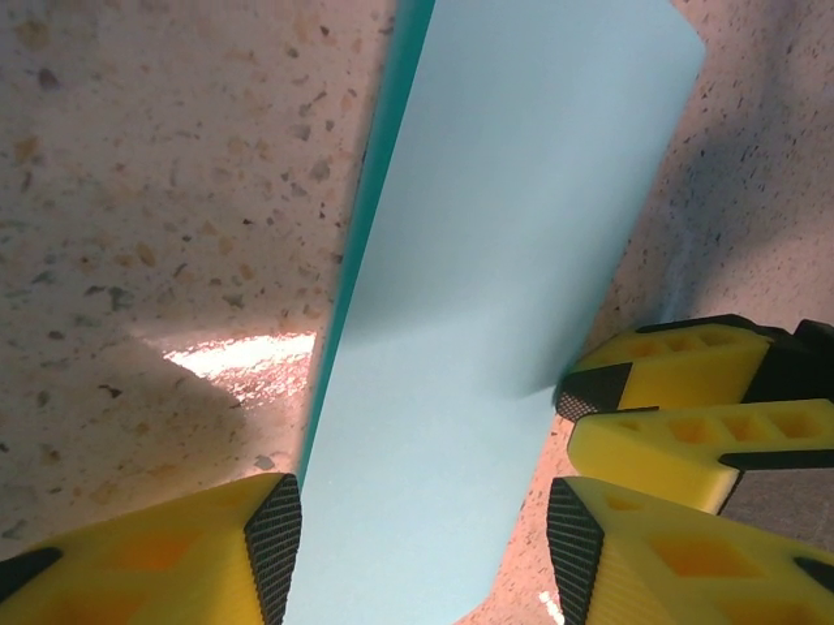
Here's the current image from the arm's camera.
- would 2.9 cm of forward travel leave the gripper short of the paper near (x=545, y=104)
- Yes.
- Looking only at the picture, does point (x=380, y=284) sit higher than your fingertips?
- Yes.
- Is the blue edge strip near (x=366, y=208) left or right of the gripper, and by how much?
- Left 1.1 cm.
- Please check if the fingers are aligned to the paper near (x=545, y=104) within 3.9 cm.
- No.
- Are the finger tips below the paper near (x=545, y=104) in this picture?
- Yes.
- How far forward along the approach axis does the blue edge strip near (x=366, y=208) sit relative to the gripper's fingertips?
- 2.4 cm.
